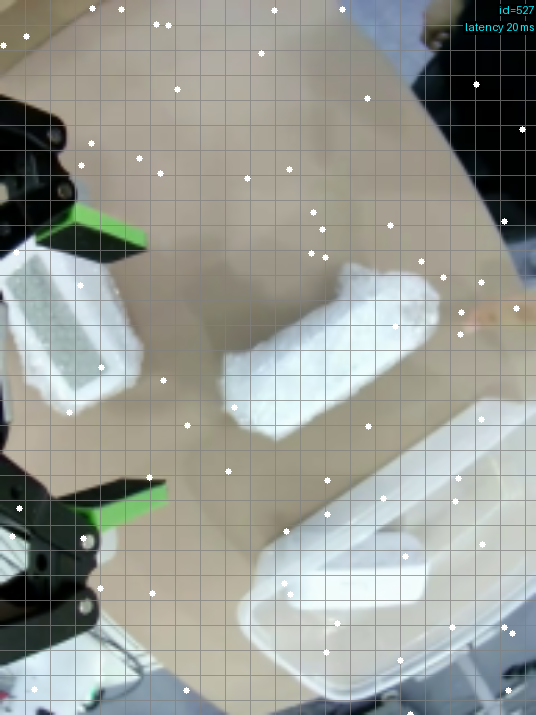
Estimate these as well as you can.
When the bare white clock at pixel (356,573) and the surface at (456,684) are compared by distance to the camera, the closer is the bare white clock at pixel (356,573).
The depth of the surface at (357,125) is 12.9 inches.
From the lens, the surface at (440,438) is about 13.7 inches away.
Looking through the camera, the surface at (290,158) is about 13.1 inches away.
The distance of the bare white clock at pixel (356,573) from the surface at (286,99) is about 17.1 inches.
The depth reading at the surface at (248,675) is 16.9 inches.
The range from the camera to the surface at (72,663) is 19.4 inches.
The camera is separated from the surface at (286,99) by 12.7 inches.
